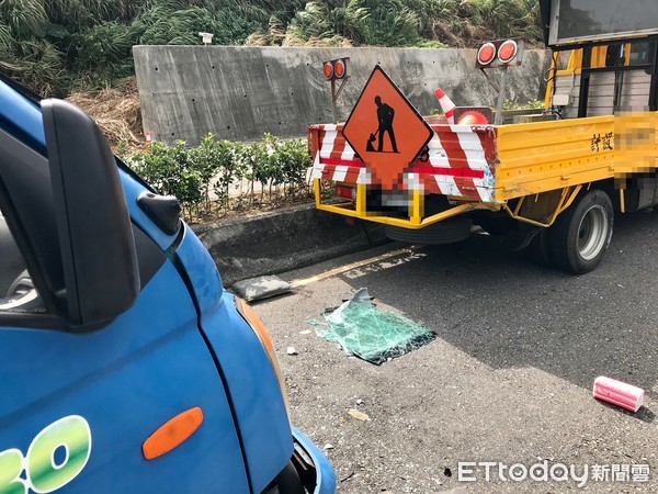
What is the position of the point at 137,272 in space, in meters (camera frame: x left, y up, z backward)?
(0.38, -0.05, -1.05)

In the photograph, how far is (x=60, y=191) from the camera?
0.93 m

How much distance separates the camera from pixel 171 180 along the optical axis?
4.60 m

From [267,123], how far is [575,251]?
6010 millimetres

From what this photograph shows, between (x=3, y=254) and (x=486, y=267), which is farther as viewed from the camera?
(x=486, y=267)

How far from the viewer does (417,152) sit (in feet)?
13.4

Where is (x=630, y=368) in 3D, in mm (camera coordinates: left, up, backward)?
(-1851, -745, -3244)

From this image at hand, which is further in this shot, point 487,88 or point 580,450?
point 487,88

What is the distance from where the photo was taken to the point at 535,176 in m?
3.96

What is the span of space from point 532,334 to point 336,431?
172cm

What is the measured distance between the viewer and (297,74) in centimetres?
963

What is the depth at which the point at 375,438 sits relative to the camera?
2707 millimetres

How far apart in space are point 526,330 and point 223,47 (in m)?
7.10

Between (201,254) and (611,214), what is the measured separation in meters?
4.71

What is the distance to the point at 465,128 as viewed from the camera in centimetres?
374

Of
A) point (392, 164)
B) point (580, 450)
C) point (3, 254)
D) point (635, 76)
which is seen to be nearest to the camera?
point (3, 254)

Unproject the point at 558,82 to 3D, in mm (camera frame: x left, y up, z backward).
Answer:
(-2583, 1843, -5930)

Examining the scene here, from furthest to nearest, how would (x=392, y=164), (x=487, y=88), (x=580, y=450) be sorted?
(x=487, y=88), (x=392, y=164), (x=580, y=450)

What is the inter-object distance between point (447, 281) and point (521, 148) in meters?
1.40

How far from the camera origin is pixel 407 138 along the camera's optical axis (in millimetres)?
4109

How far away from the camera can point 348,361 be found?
341 centimetres

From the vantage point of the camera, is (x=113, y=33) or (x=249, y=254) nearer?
(x=249, y=254)

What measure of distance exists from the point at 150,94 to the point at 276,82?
7.47ft
